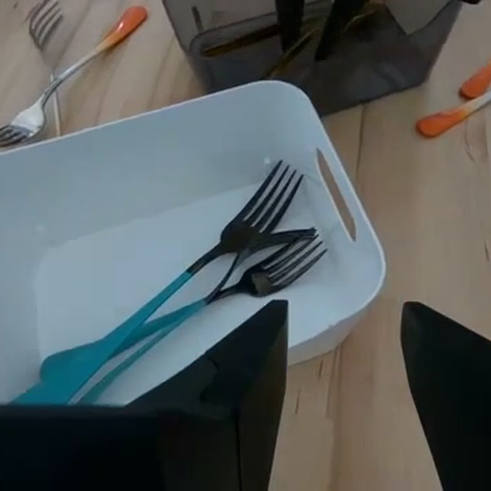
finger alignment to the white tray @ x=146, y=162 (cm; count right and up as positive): -10.7, 1.5
